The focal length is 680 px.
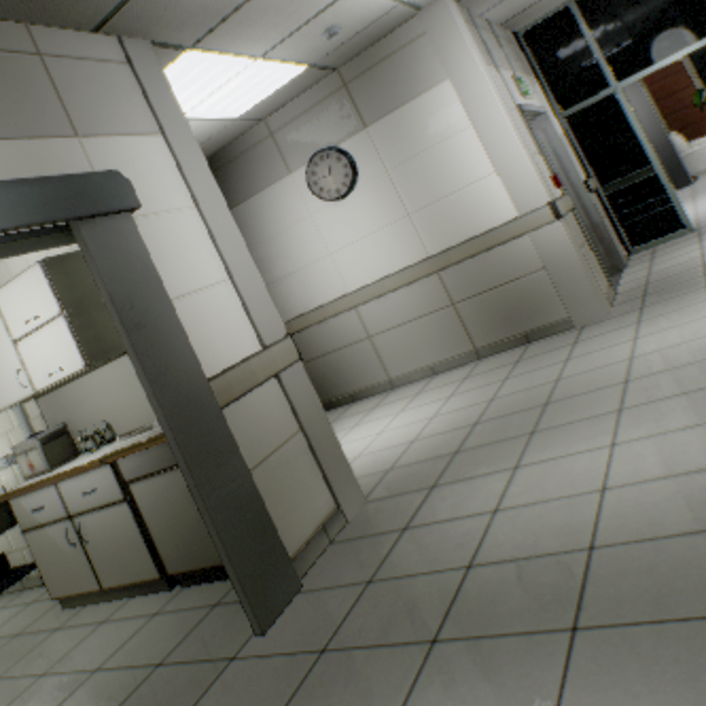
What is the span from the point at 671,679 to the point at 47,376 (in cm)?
383

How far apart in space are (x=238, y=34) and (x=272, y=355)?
2.48m

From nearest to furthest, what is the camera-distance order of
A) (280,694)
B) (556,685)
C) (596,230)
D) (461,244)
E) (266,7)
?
(556,685) < (280,694) < (266,7) < (461,244) < (596,230)

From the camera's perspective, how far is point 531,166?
6.44 meters

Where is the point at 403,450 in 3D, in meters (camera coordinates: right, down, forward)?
(0.31, 0.67, 5.22)

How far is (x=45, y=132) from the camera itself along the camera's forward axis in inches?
123

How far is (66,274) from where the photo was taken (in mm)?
4351

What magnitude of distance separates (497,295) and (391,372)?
142 centimetres

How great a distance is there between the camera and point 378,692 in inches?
99.3

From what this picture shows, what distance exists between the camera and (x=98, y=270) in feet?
10.0

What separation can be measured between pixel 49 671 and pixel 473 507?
2.56 metres

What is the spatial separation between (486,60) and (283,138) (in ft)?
7.20

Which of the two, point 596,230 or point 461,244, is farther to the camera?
point 596,230

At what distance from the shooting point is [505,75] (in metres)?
7.38

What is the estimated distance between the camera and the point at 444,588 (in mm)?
3039

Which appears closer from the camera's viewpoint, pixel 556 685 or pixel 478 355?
pixel 556 685

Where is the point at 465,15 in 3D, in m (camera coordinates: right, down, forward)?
(1.09, -3.43, 6.83)

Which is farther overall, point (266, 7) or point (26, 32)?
point (266, 7)

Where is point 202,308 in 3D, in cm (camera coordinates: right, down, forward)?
(-87, -26, 374)

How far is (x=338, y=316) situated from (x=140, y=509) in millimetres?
3893

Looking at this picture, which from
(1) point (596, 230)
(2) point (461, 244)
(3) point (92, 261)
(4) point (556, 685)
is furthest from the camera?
(1) point (596, 230)

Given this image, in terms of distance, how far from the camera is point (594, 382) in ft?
16.1

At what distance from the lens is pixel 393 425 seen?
6095 mm
